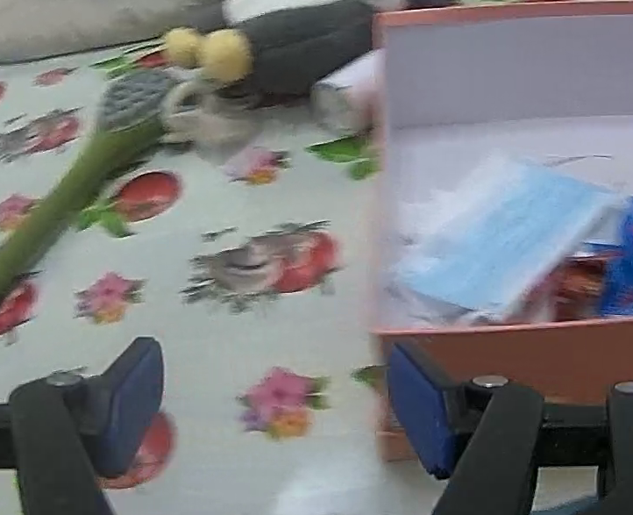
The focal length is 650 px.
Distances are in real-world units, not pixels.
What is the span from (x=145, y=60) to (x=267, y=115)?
0.22 metres

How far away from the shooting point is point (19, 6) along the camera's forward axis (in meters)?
0.85

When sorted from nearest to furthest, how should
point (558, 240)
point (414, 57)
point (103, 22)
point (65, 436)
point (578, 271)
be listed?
1. point (65, 436)
2. point (578, 271)
3. point (558, 240)
4. point (414, 57)
5. point (103, 22)

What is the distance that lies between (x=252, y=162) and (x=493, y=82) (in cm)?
23.5

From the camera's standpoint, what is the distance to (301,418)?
404 mm

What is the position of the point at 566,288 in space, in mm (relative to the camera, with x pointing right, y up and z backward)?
(162, -22, -400)

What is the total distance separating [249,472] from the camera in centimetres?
38.0

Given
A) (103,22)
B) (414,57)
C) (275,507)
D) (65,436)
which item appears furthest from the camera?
(103,22)

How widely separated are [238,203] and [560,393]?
341 mm

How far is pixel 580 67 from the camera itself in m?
0.54

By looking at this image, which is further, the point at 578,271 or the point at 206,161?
the point at 206,161

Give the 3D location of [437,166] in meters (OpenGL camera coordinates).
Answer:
(0.105, 0.078, -0.554)

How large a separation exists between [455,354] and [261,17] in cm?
41.7

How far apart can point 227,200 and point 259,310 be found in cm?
13.5

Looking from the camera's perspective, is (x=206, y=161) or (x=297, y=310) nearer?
(x=297, y=310)

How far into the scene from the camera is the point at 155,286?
0.51 metres

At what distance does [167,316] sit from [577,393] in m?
0.30

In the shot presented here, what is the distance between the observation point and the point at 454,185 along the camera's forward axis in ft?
1.75

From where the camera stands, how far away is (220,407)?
1.371 feet

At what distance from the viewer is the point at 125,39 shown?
0.81 m

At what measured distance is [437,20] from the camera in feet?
1.71

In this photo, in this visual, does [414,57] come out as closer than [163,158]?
Yes

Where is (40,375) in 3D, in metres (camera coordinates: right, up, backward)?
(-0.204, -0.092, -0.452)
